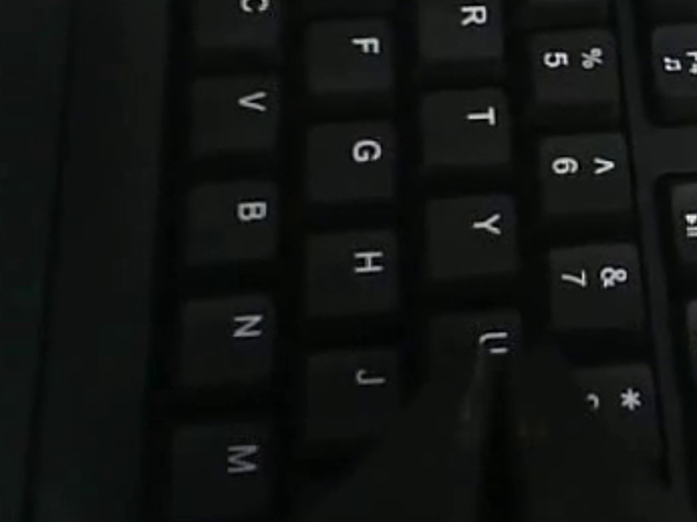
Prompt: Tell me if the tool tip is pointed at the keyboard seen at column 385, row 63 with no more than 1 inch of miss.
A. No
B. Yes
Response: A. No

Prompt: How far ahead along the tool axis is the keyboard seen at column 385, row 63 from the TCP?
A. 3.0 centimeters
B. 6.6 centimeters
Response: B. 6.6 centimeters

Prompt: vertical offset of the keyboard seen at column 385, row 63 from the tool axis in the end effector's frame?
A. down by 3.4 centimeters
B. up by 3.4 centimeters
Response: B. up by 3.4 centimeters

